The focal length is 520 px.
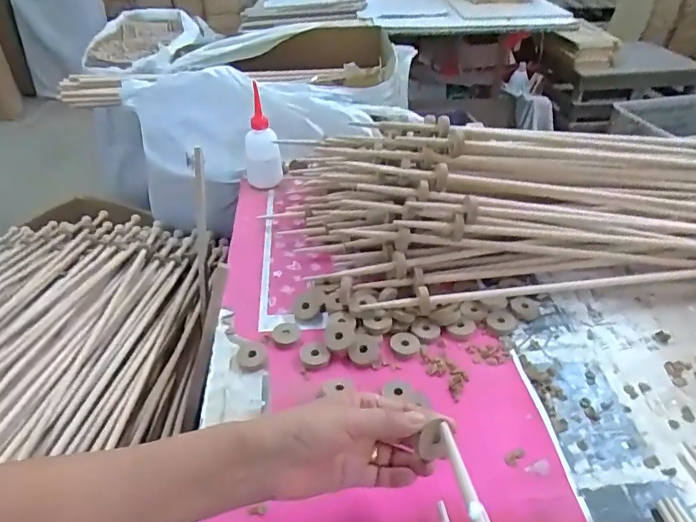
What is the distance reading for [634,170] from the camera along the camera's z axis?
71.6 centimetres

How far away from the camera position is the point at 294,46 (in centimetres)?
117.4

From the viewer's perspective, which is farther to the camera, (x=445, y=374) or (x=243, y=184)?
(x=243, y=184)

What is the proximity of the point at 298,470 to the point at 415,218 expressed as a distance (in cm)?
35.5

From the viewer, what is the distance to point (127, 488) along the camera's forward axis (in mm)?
336

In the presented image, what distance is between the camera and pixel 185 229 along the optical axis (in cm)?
104.0

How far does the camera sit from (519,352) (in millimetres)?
602

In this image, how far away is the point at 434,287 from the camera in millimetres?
636

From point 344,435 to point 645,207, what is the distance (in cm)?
54.8

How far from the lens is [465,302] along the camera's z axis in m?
0.63

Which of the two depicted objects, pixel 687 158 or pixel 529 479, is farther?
pixel 687 158

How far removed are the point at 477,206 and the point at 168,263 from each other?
1.866 ft

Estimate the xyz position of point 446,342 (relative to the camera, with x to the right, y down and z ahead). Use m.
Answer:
(0.116, 0.096, 0.609)

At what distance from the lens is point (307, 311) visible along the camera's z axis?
64.2cm

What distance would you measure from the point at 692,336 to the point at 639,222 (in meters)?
0.16

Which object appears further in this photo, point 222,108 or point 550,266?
point 222,108

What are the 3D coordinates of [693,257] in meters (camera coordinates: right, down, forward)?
(0.459, -0.005, 0.687)

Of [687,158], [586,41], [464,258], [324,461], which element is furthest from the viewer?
[586,41]

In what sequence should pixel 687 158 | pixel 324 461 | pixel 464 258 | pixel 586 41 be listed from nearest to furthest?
pixel 324 461, pixel 464 258, pixel 687 158, pixel 586 41

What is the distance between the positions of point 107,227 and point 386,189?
0.67 meters

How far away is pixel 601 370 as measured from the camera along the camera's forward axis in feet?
1.91

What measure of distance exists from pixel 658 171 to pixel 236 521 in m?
0.69

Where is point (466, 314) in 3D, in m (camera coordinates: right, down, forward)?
(0.145, 0.066, 0.634)
